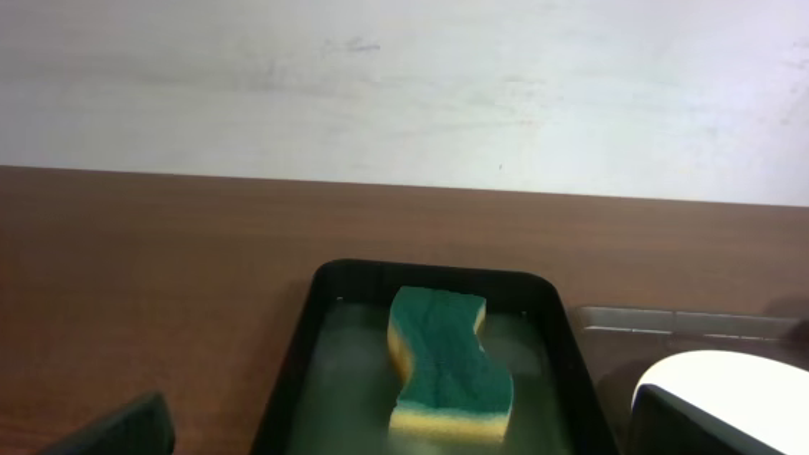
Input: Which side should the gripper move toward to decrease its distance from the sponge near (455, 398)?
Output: right
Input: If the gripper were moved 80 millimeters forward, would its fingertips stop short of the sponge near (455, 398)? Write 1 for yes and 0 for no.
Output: 1
